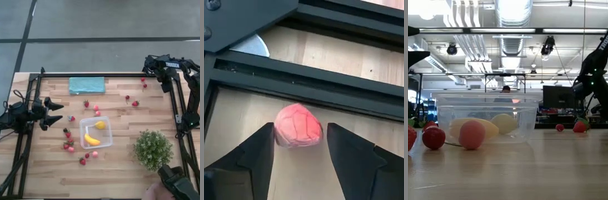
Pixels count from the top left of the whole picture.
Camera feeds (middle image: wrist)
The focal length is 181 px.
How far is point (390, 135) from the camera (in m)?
0.126
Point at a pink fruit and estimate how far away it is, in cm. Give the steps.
Location: (298, 127)
Edge pixels: (295, 103), (300, 146)
Apparent span = sqrt((300 - 295)**2 + (146 - 103)**2) = 43 px
Real span ~ 2.6 cm
Distance = focal length * real span / apparent span = 181 * 2.6 / 43 = 10.9 cm
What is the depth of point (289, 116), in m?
0.108
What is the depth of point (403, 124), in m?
0.128
